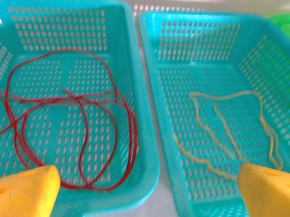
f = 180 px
pixel x=127, y=138 distance from lens	225 mm
farther from viewpoint pixel x=108, y=100 vs pixel x=163, y=139	Pixel x=108, y=100
pixel x=247, y=130 z distance from camera	304 mm
pixel x=236, y=153 vs pixel x=3, y=44 closest	Pixel x=236, y=153
pixel x=217, y=46 distance to camera	379 mm
measured distance pixel x=236, y=153 to pixel x=163, y=139	170 mm
3D distance between pixel x=3, y=44 and pixel x=217, y=46	419 mm
